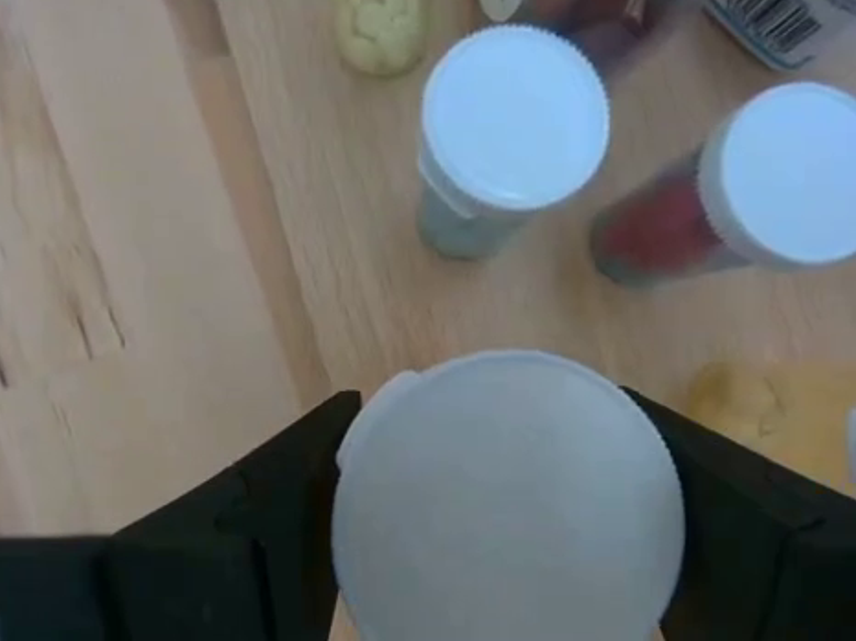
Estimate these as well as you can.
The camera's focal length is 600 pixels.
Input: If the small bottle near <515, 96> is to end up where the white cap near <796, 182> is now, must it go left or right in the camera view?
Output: right
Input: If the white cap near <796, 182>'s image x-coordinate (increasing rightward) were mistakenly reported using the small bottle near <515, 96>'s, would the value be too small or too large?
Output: too small
